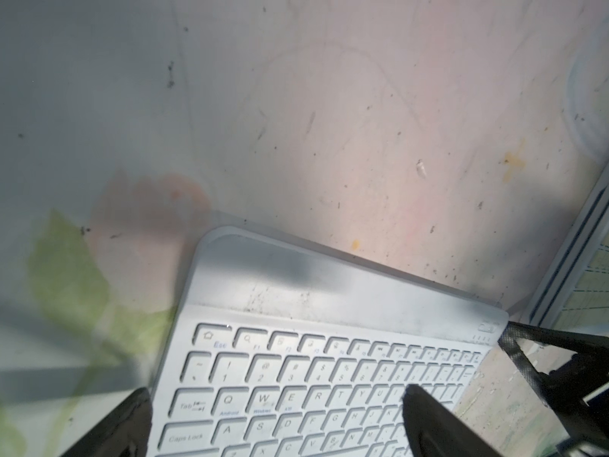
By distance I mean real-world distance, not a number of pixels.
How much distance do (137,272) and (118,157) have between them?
1.36 inches

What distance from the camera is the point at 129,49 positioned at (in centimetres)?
6.4

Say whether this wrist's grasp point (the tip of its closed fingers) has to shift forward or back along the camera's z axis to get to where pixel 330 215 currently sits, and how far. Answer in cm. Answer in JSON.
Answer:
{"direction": "forward", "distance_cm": 2.0}

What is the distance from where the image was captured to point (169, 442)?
100 mm

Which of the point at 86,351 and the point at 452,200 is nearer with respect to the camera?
the point at 86,351

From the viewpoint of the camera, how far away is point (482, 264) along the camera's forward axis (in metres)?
0.18

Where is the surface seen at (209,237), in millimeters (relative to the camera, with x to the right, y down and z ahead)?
(-34, 3, 87)

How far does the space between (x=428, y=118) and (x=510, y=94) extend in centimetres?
5.4

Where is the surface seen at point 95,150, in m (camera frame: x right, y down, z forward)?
(-0.058, -0.020, 0.066)

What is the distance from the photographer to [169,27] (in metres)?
0.07

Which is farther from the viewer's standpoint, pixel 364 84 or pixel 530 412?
pixel 530 412

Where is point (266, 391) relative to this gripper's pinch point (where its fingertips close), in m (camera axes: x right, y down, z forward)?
(-0.008, 0.017, 0.026)

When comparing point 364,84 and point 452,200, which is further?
point 452,200

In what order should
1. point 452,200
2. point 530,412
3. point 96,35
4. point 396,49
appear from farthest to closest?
point 530,412 > point 452,200 > point 396,49 > point 96,35

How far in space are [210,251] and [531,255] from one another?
9.22 inches

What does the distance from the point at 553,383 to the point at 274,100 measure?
26.5 centimetres

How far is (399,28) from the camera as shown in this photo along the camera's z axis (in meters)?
0.10

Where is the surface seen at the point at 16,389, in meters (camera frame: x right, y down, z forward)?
(-0.094, 0.049, 0.070)

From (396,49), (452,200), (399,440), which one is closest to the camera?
(396,49)

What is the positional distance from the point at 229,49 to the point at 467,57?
10.3 centimetres

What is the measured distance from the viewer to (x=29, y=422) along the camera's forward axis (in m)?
0.07

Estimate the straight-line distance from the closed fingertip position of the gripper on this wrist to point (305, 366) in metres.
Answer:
0.04

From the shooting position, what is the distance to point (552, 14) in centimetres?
13.8

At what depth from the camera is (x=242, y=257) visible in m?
0.09

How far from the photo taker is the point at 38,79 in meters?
0.06

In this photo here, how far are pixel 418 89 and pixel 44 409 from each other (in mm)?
180

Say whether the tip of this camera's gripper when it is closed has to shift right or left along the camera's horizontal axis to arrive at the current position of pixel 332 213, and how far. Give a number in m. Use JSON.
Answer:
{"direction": "right", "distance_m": 0.021}
